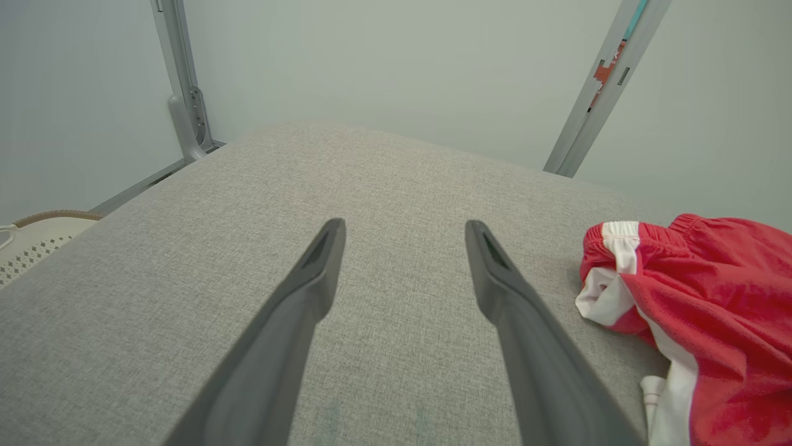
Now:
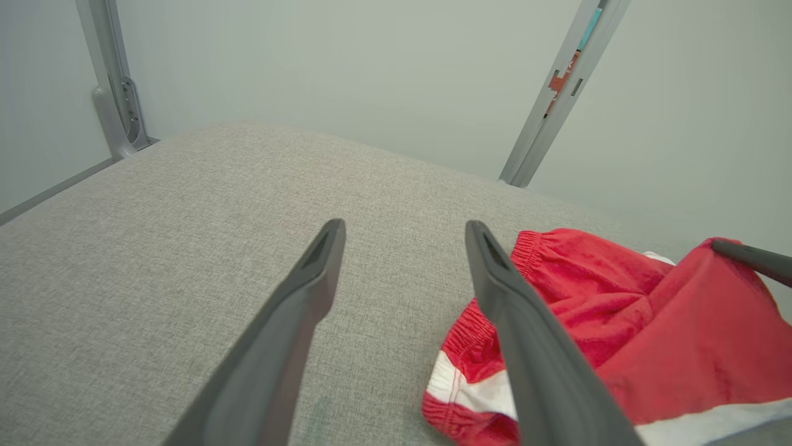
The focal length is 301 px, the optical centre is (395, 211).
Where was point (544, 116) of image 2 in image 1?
[588, 110]
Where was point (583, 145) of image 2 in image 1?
[632, 135]
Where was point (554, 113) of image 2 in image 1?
[599, 105]
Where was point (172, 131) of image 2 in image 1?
[233, 134]
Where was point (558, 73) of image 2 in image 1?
[603, 63]
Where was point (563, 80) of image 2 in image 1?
[609, 70]
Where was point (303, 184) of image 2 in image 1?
[364, 172]
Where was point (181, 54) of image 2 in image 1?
[242, 63]
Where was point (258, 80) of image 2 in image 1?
[310, 84]
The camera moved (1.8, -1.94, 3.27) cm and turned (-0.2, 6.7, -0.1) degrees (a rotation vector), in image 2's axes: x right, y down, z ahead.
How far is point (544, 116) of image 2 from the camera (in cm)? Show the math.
In image 1: (588, 110)
Lens distortion: small
Corrected for the turn = (588, 110) rotated by (0.2, -6.7, 0.1) degrees = (542, 116)
Parallax in x = 542 - 544 = -2 px, too small to triangulate
Estimated depth ≈ 65.2 cm
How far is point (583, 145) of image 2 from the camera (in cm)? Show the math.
In image 1: (632, 135)
Lens distortion: small
Corrected for the turn = (632, 135) rotated by (0.2, -6.7, 0.1) degrees = (580, 140)
Parallax in y = 140 - 145 = -5 px, too small to triangulate
Estimated depth ≈ 66.6 cm
